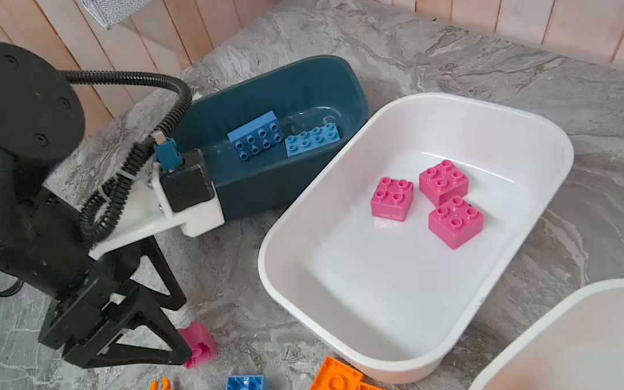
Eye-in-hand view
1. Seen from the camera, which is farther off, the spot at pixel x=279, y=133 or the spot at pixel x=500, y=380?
the spot at pixel x=279, y=133
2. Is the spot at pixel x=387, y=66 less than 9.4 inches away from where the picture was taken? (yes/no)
no
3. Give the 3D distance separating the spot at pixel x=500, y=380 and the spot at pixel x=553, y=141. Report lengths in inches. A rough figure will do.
7 inches
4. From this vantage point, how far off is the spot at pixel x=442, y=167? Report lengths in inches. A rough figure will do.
15 inches
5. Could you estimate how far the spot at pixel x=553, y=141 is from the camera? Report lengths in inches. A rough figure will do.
13 inches
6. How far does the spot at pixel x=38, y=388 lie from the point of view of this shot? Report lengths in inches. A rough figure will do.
14 inches
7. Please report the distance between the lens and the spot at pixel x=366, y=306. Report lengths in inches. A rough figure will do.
13 inches
